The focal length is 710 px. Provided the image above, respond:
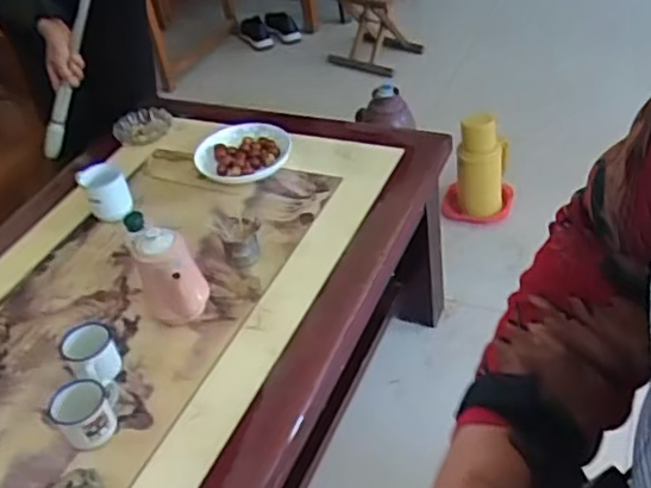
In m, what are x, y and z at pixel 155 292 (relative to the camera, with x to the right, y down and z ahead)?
(-0.293, 0.083, 1.241)

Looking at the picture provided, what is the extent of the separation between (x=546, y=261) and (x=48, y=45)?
160.8 centimetres

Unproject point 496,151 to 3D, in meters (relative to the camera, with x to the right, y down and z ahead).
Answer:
(0.506, -0.272, 2.089)

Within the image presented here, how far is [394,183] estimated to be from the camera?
1470mm

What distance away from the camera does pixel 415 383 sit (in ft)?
5.578

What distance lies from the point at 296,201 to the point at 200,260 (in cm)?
24.4

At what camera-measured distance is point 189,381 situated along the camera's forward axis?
1.125 m

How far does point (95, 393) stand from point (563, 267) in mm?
804

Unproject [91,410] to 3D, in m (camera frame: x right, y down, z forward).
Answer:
(-0.329, 0.233, 1.017)

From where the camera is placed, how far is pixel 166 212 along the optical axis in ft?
4.944

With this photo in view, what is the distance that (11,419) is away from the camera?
111.3 centimetres

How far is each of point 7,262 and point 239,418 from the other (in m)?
0.618

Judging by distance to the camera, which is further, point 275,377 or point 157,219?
point 157,219

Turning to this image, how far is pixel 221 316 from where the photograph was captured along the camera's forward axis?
1.230m

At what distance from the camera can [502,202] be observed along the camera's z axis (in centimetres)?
221.2

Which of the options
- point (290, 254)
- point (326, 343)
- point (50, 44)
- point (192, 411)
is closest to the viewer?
point (192, 411)

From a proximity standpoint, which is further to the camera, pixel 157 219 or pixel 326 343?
pixel 157 219

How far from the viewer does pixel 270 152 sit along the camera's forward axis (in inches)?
63.23

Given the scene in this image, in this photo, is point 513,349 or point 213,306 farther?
point 213,306

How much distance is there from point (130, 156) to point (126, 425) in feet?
2.603

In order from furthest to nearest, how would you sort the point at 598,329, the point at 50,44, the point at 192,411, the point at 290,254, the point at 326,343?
the point at 50,44 → the point at 290,254 → the point at 326,343 → the point at 192,411 → the point at 598,329

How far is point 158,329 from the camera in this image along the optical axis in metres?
1.216

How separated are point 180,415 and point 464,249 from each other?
119.4 centimetres
